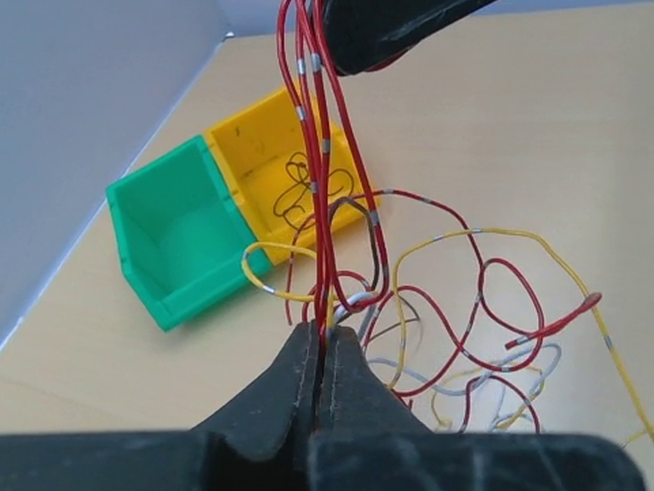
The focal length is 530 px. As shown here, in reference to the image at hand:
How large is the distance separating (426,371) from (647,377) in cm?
15.8

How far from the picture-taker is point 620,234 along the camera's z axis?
43.1 cm

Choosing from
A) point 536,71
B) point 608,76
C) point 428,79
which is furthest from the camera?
point 428,79

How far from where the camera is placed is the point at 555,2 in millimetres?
655

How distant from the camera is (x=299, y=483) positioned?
61 mm

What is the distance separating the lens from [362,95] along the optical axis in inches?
26.28

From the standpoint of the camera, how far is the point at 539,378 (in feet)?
1.25

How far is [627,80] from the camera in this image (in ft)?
1.75

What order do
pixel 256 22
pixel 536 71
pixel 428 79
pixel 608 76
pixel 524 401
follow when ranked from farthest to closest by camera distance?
pixel 256 22
pixel 428 79
pixel 536 71
pixel 608 76
pixel 524 401

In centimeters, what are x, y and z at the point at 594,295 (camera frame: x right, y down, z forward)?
(20.9, 3.9, 40.4)

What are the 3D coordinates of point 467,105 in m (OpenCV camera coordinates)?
(0.156, -0.154, 0.592)

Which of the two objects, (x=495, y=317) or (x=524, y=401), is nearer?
(x=524, y=401)

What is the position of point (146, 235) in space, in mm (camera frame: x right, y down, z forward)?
(-197, -10, 589)

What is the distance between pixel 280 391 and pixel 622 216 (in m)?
0.44

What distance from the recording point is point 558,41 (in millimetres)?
608

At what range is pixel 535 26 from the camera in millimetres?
639

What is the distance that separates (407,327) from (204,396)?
191 mm

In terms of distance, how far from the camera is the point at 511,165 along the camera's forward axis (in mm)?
517

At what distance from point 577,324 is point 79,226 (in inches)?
23.47

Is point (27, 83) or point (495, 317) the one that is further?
point (27, 83)

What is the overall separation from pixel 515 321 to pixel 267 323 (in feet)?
0.73

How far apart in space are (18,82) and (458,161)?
0.50m

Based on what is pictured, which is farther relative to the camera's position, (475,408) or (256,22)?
(256,22)
